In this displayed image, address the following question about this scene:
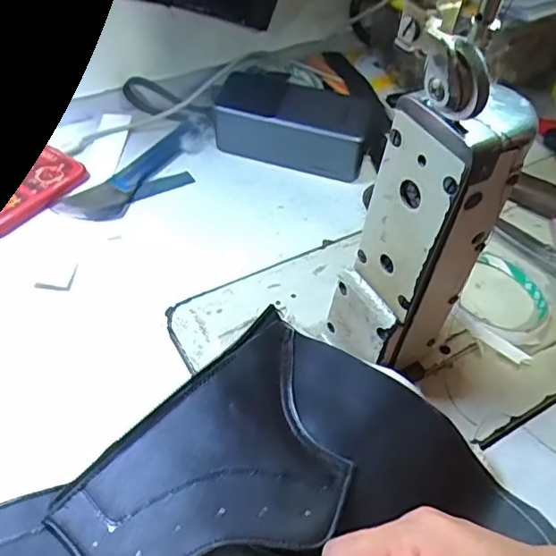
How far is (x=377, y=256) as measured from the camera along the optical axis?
294 mm

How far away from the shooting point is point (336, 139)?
44.9cm

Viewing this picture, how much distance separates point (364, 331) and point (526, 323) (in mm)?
156

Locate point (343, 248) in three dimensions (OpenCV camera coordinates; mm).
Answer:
(49, -22, 418)

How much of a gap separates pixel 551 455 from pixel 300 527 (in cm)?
16.8

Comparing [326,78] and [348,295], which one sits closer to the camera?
[348,295]

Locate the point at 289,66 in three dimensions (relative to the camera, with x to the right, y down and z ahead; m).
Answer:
(0.011, -0.215, 0.566)

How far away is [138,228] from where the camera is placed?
0.421 metres

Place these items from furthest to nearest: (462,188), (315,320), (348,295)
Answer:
(315,320) > (348,295) > (462,188)

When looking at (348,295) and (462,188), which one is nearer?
(462,188)

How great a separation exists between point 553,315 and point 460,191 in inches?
8.53

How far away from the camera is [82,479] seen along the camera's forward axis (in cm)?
26.9

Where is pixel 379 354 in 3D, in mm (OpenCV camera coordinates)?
(57, 43, 314)

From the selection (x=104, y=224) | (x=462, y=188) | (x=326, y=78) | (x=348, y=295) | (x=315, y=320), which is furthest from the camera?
(x=326, y=78)

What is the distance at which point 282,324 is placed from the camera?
33.4 centimetres

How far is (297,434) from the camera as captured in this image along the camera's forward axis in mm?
292

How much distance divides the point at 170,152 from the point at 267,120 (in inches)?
3.43

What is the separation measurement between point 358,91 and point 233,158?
166 mm

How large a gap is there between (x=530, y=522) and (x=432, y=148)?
0.202m

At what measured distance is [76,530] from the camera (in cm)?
25.1

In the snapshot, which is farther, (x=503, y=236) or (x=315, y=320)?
(x=503, y=236)

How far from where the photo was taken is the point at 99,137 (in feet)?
1.568

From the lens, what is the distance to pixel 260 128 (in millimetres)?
472
